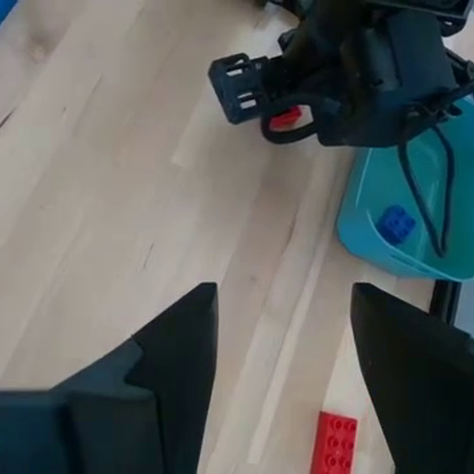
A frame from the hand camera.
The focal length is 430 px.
Query: To find the blue block at <395, 225> in a copy of this photo flipped top-to-bottom, should you look on the left or right?
(A) right
(B) left
Result: (A) right
Query: Taking min over x of the image's centre point and the red oblong block at <336, 441>, which would be picked, the object or the centre?
(A) the object
(B) the centre
Result: (B) the centre
